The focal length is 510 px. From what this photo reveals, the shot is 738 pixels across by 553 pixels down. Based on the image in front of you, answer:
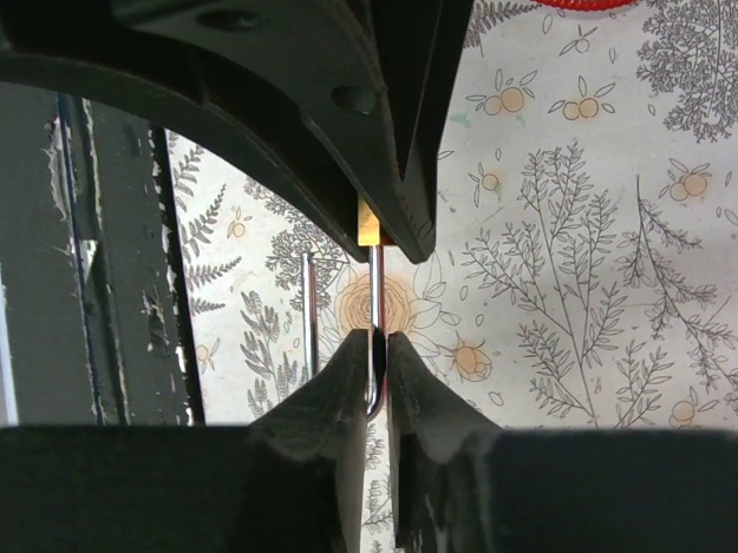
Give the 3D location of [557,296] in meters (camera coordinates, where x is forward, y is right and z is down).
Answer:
(0.245, 0.092, 0.010)

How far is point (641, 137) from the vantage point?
239 millimetres

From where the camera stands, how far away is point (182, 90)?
0.091 meters

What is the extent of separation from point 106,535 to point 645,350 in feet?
0.822

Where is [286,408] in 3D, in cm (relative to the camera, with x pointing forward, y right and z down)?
(8.9, -1.4, 2.3)

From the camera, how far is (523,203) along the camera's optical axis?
25.1 centimetres

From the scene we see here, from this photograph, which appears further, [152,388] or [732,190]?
[152,388]

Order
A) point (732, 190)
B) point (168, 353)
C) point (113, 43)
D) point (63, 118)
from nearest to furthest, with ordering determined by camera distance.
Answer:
point (113, 43) → point (732, 190) → point (168, 353) → point (63, 118)

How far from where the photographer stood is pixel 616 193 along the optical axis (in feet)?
0.789

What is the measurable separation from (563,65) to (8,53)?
0.243 meters

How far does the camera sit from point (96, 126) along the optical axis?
316 mm

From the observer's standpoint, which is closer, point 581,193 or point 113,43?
point 113,43

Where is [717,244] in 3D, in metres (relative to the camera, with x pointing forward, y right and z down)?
(0.229, 0.160, -0.015)

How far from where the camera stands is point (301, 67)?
0.080 m

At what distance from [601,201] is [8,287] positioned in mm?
350

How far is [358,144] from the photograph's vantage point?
0.347 feet

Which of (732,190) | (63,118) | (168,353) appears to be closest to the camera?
(732,190)

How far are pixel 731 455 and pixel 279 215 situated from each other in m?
0.266

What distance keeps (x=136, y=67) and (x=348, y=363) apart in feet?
0.249

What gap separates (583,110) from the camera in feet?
0.807

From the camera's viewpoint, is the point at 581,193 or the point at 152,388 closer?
the point at 581,193

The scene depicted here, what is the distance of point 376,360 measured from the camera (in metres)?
0.136

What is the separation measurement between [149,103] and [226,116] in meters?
0.014
